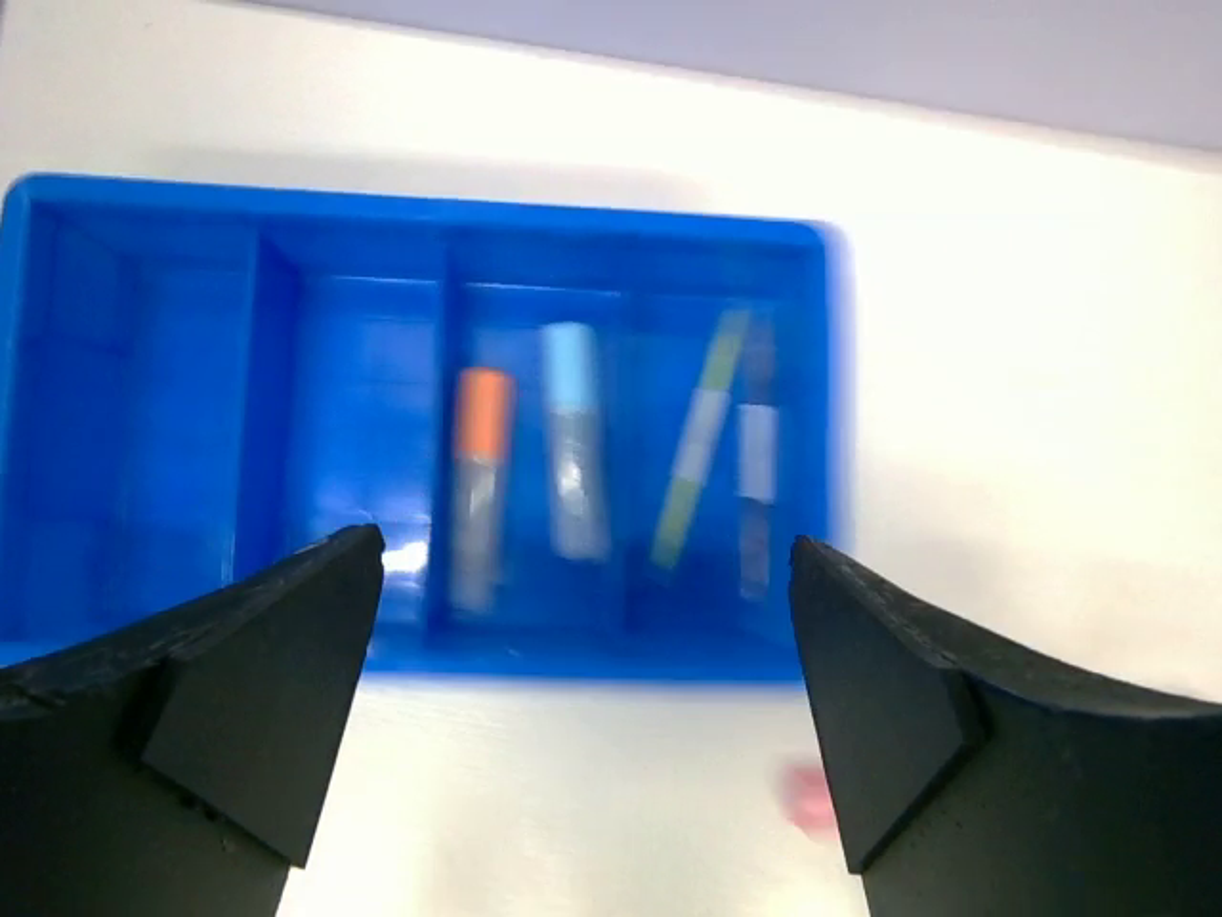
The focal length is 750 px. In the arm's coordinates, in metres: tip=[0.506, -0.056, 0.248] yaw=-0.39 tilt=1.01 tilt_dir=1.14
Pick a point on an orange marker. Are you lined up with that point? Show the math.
Orange marker: at (485, 390)
Where the gripper would land if it went straight down: (571, 554)
Gap right in the picture ≈ -0.043 m
Gap up in the picture ≈ 0.079 m
Picture right, in the arm's axes = (cos(yaw), sin(yaw)) = (cos(-0.39), sin(-0.39)) = (0.925, -0.380)
Picture up, in the arm's axes = (-sin(yaw), cos(yaw)) = (0.380, 0.925)
Move = gap right · picture right + gap up · picture up = -0.043 · (0.925, -0.380) + 0.079 · (0.380, 0.925) = (-0.010, 0.089) m
Goal = tip + move = (0.506, -0.056) + (-0.010, 0.089) = (0.496, 0.033) m
Distance to move = √((-0.010)² + 0.089²) = 0.090 m
Lined up (within 0.02 m)? 0.090 ≥ 0.02, so no
